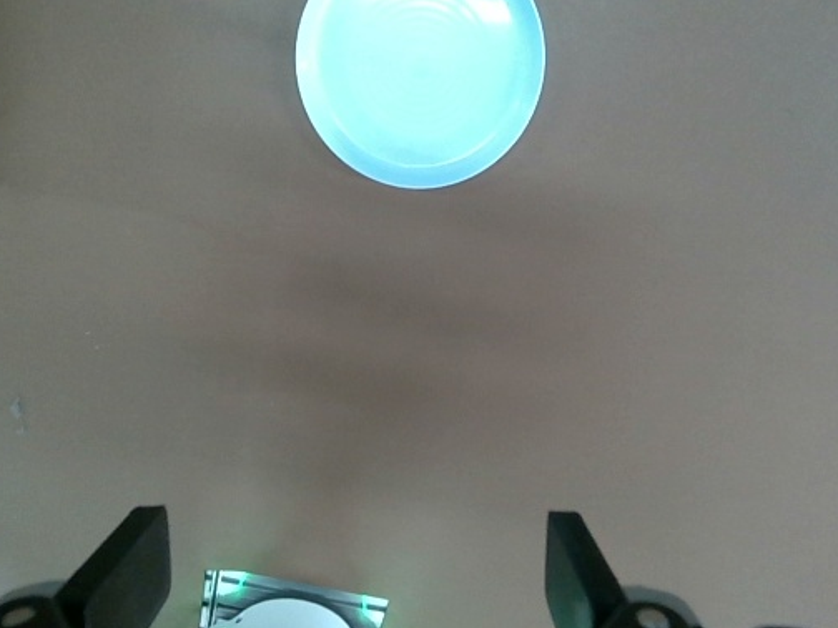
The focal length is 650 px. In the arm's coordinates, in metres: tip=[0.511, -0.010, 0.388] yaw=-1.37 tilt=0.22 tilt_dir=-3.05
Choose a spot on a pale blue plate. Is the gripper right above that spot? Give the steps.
Pale blue plate: at (419, 58)
Where the gripper would land: (399, 208)
Offset right in the image ≈ 0.018 m
Offset up in the image ≈ 0.117 m
Image right, in the arm's axes = (cos(yaw), sin(yaw)) = (cos(-1.37), sin(-1.37)) = (0.199, -0.980)
Image up, in the arm's axes = (-sin(yaw), cos(yaw)) = (0.980, 0.199)
Move = offset right × image right + offset up × image up = 0.018 × (0.199, -0.980) + 0.117 × (0.980, 0.199) = (0.118, 0.006) m
Target = tip + move = (0.511, -0.010) + (0.118, 0.006) = (0.629, -0.004) m
Distance to move = √(0.118² + 0.006²) = 0.118 m
Lined up (within 0.02 m)? 0.118 ≥ 0.02, so no
